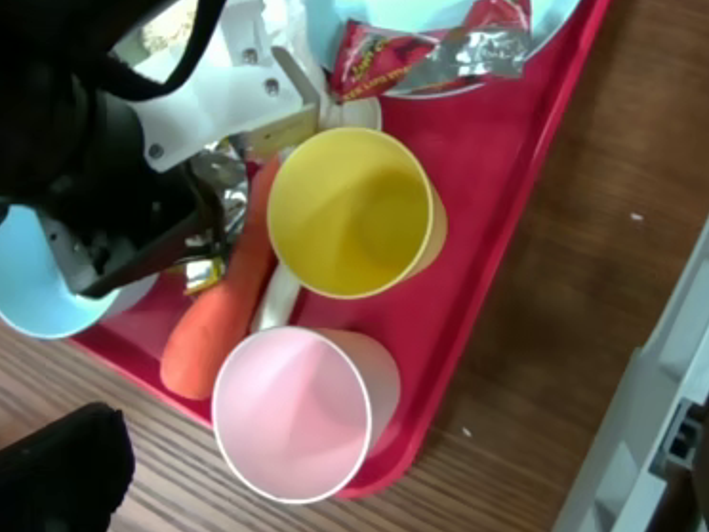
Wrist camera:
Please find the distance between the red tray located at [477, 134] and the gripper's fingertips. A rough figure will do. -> about 263 millimetres
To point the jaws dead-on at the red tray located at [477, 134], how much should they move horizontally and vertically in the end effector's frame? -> 38 millimetres to the right, 33 millimetres down
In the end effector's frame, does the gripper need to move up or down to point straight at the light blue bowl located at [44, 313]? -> down
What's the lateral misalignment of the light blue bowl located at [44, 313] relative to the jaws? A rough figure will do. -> 224 millimetres to the left
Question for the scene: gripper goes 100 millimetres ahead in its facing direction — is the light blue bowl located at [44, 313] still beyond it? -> yes
